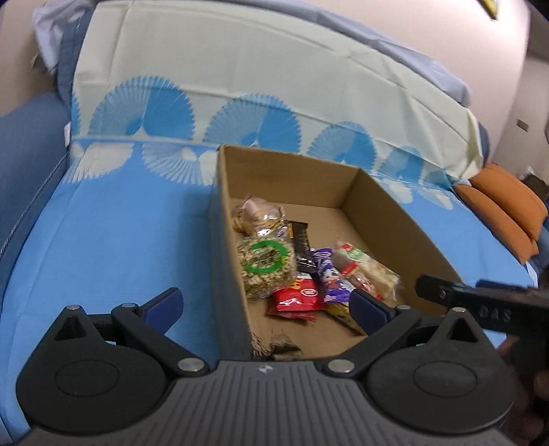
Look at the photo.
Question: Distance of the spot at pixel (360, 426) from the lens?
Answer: It's roughly 3.8 cm from the lens.

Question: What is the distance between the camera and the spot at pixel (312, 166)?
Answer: The depth is 45.1 cm.

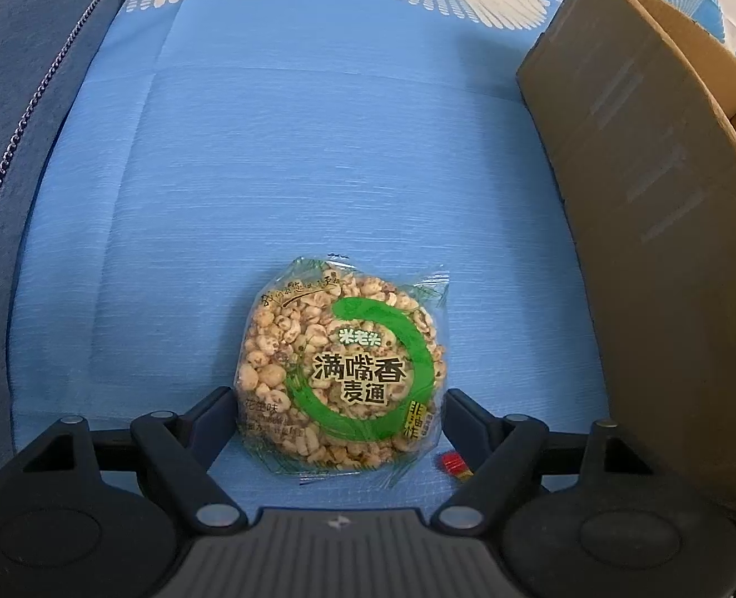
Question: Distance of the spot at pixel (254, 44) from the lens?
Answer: It's roughly 24.9 cm from the lens.

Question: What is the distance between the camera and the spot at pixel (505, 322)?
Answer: The depth is 20.5 cm.

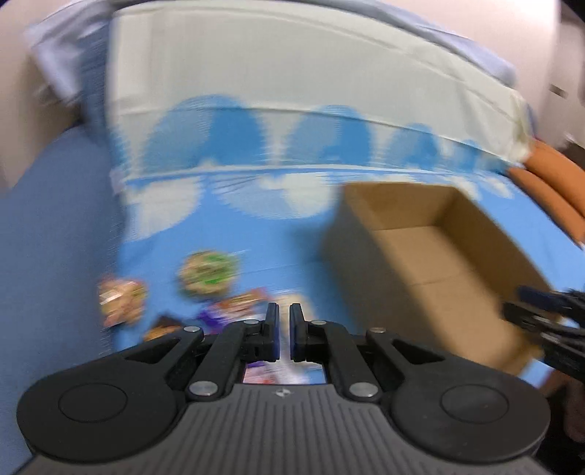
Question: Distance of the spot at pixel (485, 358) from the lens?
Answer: It's roughly 29.6 cm from the lens.

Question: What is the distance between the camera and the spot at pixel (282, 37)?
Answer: The depth is 45.0 cm.

